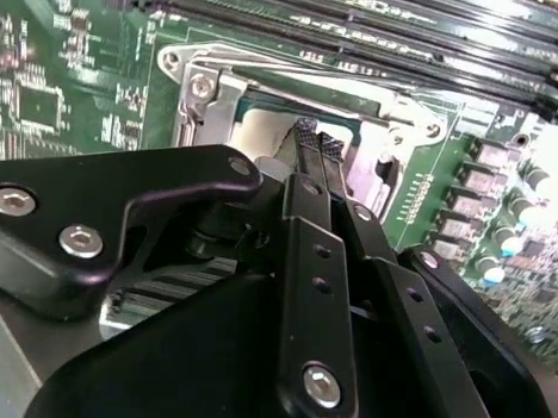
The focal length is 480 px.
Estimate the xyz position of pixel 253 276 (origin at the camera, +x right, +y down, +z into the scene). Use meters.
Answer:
(-0.005, 0.013, 0.088)

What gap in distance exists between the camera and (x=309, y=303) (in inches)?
3.02

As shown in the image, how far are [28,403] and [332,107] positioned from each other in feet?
0.41

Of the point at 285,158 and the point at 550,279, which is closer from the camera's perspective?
the point at 285,158

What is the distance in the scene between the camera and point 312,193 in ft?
0.40

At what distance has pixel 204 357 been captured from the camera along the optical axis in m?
0.07

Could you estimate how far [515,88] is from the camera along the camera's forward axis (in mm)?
156

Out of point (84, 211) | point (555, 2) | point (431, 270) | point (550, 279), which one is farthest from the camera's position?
point (550, 279)

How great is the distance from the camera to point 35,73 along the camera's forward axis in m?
0.16

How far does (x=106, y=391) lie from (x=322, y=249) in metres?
0.05

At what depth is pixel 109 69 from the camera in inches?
6.33

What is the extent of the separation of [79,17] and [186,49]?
1.45 inches

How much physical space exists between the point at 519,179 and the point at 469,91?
42 millimetres

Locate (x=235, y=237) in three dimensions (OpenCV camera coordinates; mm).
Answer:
(-10, 7, 111)

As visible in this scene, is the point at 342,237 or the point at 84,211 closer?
the point at 84,211

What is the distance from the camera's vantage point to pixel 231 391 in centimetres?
6.5

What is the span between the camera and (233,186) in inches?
4.24

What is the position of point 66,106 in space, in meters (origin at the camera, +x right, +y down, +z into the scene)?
(-0.077, -0.037, 0.168)

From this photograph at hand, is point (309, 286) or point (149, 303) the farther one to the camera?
point (149, 303)

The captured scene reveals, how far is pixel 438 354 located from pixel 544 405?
0.02 metres

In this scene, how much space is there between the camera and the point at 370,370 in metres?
0.08

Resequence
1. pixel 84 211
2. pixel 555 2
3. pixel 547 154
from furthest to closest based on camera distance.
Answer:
1. pixel 547 154
2. pixel 555 2
3. pixel 84 211

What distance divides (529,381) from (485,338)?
0.039ft
